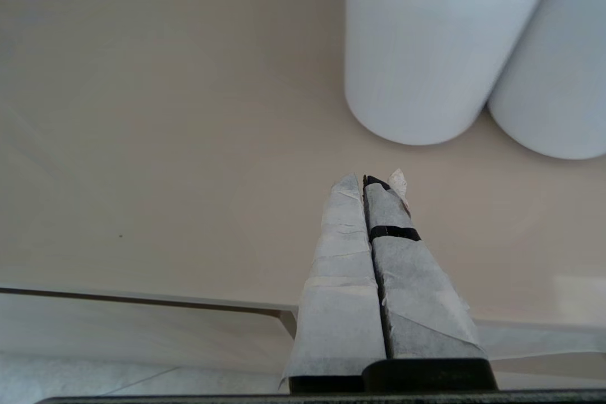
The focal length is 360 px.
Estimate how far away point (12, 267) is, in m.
0.209
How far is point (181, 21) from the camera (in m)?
0.329
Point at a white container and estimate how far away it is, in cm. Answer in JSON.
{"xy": [429, 46], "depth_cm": 18.2}
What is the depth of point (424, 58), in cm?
18.9
